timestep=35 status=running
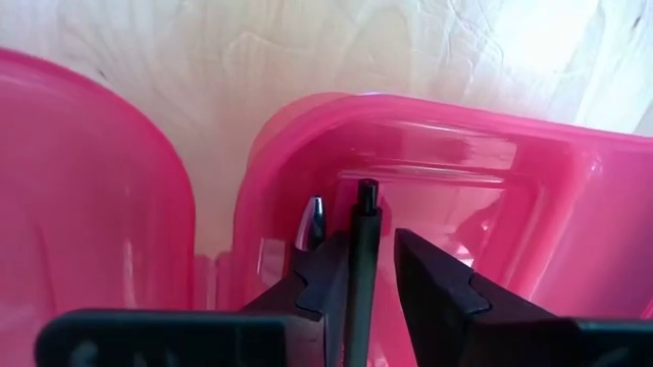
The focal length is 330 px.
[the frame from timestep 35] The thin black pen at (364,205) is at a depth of 102 mm.
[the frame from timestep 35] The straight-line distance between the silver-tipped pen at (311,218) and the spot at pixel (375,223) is 20 mm.
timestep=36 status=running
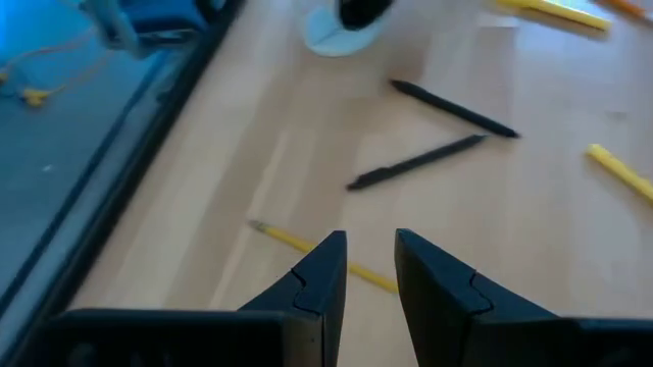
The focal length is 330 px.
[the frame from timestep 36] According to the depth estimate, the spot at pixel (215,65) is 462 mm from the camera.
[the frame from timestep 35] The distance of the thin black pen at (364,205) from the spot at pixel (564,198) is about 95 mm.
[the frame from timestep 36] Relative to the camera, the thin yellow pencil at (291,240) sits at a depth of 312 mm.
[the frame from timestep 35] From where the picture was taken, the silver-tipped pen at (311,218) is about 102 mm away.
